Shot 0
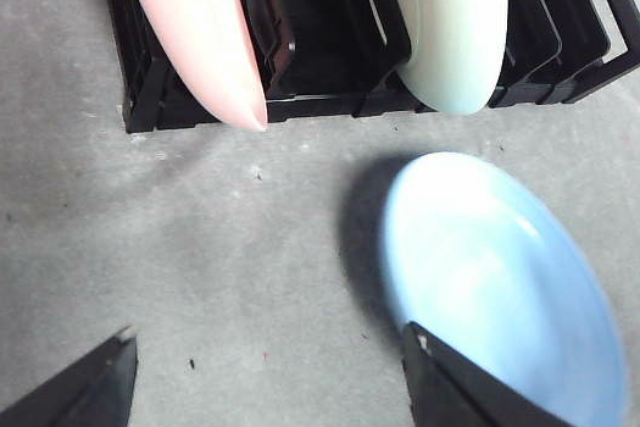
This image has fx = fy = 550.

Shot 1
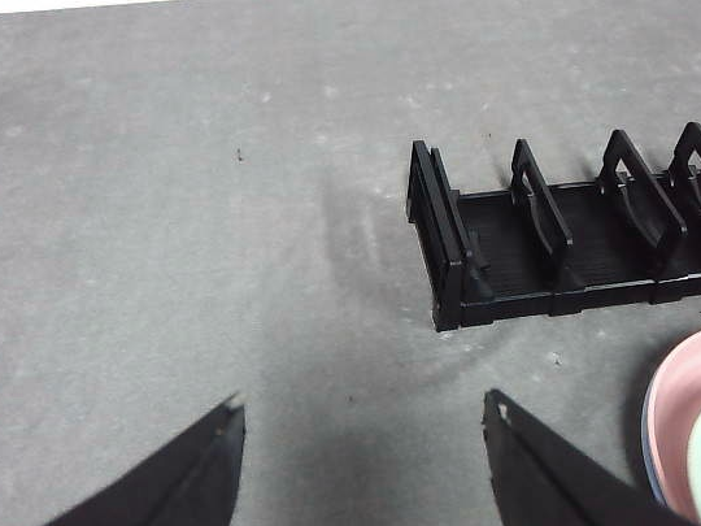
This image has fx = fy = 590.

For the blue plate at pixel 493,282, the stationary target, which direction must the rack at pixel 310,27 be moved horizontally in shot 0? right
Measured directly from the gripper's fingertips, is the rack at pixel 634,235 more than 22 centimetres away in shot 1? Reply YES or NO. YES
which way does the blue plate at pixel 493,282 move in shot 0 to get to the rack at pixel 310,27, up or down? up
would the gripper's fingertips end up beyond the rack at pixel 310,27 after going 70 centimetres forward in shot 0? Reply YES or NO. YES
